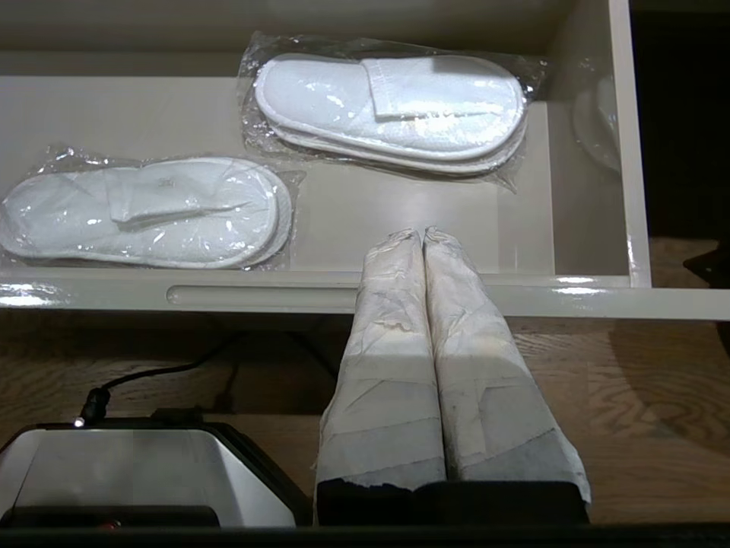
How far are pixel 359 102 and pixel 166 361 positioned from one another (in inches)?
23.84

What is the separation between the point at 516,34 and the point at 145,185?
39.6 cm

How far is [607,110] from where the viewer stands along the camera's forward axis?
0.374 meters

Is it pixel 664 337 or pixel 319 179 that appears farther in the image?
pixel 664 337

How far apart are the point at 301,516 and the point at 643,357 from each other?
63.6 centimetres

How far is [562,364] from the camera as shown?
0.847 metres

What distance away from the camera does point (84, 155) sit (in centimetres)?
51.3

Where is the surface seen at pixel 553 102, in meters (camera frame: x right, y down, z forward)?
(0.193, -0.175, 0.495)

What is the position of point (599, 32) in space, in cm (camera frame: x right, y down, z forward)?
(18.9, -19.5, 39.0)

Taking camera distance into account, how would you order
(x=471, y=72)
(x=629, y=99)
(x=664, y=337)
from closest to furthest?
(x=629, y=99) < (x=471, y=72) < (x=664, y=337)

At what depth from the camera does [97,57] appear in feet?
1.784

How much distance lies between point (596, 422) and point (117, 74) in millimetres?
867

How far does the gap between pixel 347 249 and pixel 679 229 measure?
0.712m

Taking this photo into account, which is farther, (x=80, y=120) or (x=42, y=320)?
(x=42, y=320)

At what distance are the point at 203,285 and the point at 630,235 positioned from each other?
0.961 ft

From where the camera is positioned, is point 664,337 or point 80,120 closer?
point 80,120

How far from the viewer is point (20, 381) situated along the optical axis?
2.860ft

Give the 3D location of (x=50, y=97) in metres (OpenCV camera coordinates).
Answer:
(-0.341, -0.191, 0.537)

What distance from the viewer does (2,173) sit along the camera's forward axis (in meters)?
0.522

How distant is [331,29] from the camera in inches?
19.28

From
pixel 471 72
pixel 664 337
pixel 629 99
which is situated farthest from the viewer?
pixel 664 337

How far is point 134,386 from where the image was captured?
0.863 metres

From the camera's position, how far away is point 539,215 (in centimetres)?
49.5
